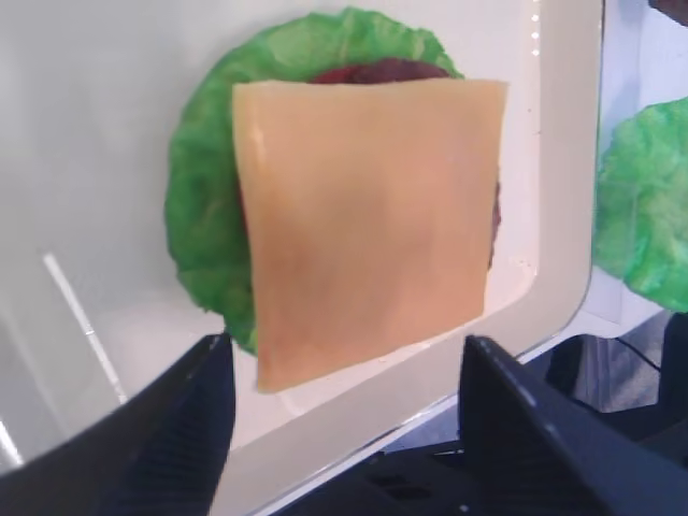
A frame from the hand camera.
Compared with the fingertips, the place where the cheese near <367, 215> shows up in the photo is higher.
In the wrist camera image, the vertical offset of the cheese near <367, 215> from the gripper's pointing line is 2.0 cm up.
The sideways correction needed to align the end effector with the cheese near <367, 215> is 0.6 cm right.
